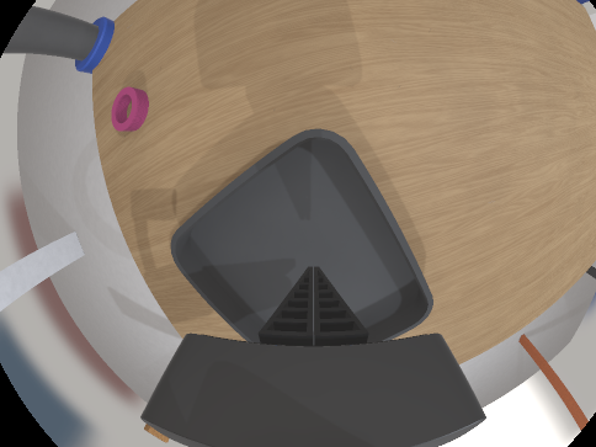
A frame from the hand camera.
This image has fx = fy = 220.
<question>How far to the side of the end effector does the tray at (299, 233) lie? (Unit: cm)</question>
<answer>1.2 centimeters left</answer>
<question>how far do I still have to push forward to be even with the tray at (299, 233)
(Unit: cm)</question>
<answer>3.0 centimeters</answer>
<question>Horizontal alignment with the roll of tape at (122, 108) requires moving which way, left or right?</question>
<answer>left</answer>
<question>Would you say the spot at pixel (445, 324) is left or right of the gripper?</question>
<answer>right</answer>
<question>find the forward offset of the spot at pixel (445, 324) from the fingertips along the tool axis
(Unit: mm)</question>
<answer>23 millimeters</answer>
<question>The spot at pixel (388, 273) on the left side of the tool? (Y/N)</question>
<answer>N</answer>
